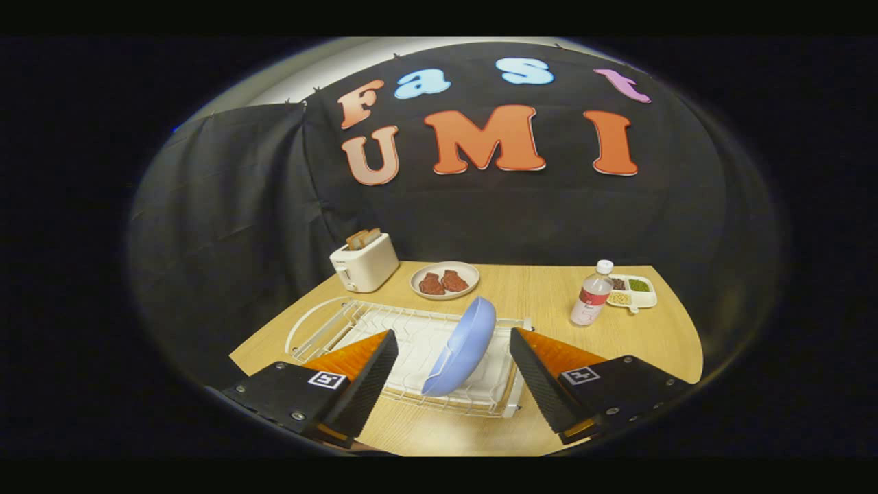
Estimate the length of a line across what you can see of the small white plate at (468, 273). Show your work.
True span ≈ 19.7 cm
Edges: (410, 284), (480, 277)
Span in the image = sqrt((480 - 410)^2 + (284 - 277)^2) = 70 px
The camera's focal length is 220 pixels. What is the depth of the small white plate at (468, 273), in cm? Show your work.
Distance = focal length * true span / span in the image = 220 * 19.7 / 70 = 61.9 cm
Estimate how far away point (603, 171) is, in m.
0.46
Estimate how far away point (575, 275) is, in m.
0.56
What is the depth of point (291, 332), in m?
0.46
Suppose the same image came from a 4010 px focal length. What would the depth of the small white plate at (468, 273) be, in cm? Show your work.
Distance = focal length * true span / span in the image = 4010 * 19.7 / 70 = 1128.5 cm
